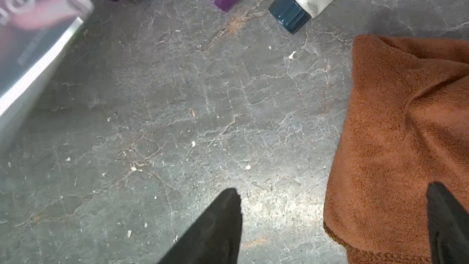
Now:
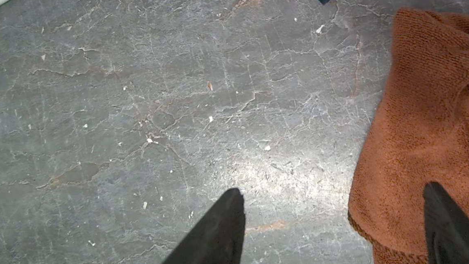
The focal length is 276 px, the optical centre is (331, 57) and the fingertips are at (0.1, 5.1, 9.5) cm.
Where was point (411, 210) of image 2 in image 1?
[376, 211]
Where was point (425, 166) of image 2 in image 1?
[386, 171]
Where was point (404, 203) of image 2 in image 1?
[369, 206]
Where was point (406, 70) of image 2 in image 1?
[363, 89]
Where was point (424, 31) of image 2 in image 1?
[377, 55]
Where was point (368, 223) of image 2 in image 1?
[340, 228]
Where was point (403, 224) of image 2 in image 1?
[370, 225]
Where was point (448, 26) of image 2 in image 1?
[396, 49]
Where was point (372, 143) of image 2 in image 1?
[340, 154]
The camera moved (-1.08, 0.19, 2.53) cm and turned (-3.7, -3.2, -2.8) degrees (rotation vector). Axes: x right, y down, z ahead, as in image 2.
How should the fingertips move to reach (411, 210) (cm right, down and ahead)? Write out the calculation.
Same point in image 1: (376, 211)
Lens distortion: small
With the camera's turn undone = (376, 211) rotated by (3.7, 3.2, 2.8) degrees = (383, 192)
Disparity in x = 383 - 411 = -28 px
Pixels from centre = 383 - 331 = 52 px
Depth = (focal length * move right - pixels from centre * move ahead) / disparity = (276 * (-1.08) - 52 * 2.53) / (-28) = (-298.08 - 131.56) / (-28) = -429.64 / (-28) = 15.3 cm
Right of the camera ~ 4.5 cm
Down from the camera ~ 7.8 cm
Offset = (right, down, depth) - fingertips = (4.5, 7.8, 15.3) - (0.1, 5.1, 9.5) = (4.4, 2.7, 5.8) cm
If I closed now, would that point be between the fingertips? no
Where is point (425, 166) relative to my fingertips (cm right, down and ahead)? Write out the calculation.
Same point in image 1: (386, 171)
Lens distortion: small
With the camera's turn undone = (386, 171) rotated by (3.7, 3.2, 2.8) degrees = (395, 155)
Disparity in x = 395 - 425 = -30 px
Pixels from centre = 395 - 331 = 64 px
Depth = (focal length * move right - pixels from centre * move ahead) / disparity = (276 * (-1.08) - 64 * 2.53) / (-30) = (-298.08 - 161.92) / (-30) = -460 / (-30) = 15.3 cm
Right of the camera ~ 5.2 cm
Down from the camera ~ 5.6 cm
Offset = (right, down, depth) - fingertips = (5.2, 5.6, 15.3) - (0.1, 5.1, 9.5) = (5.1, 0.5, 5.8) cm
If I closed now, would that point be between the fingertips? no
